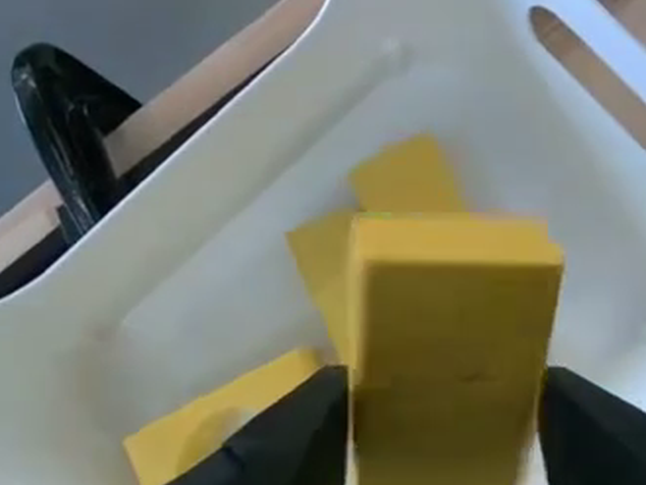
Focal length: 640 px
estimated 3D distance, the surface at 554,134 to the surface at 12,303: 6.7 inches.
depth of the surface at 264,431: 3.1 inches.
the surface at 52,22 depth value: 53.2 inches.
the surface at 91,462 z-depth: 7.8 inches.
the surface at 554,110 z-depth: 7.6 inches.
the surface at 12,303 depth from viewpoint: 7.1 inches.
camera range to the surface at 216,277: 8.9 inches.
